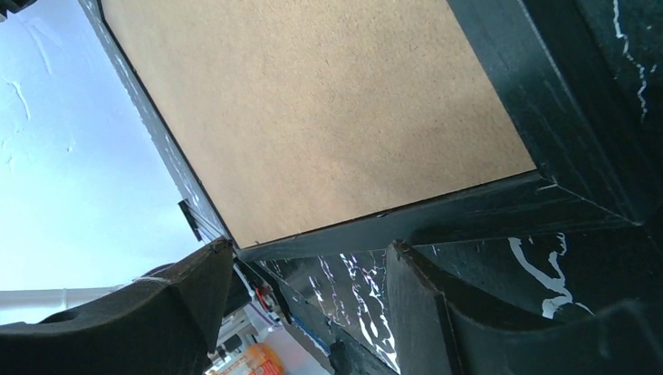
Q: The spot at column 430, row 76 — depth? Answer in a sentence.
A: The range from the camera to the spot at column 430, row 76 is 4.4in.
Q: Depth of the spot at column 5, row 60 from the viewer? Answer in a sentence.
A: The spot at column 5, row 60 lies at roughly 23.1in from the camera.
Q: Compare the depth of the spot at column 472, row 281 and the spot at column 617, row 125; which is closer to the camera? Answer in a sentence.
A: Comparing the spot at column 472, row 281 and the spot at column 617, row 125, the smaller distance from the camera belongs to the spot at column 617, row 125.
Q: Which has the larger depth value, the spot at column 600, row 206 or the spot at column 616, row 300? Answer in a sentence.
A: Out of the spot at column 600, row 206 and the spot at column 616, row 300, the one further from the camera is the spot at column 616, row 300.
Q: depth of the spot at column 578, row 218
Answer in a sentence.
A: The distance from the camera to the spot at column 578, row 218 is 3.6in.
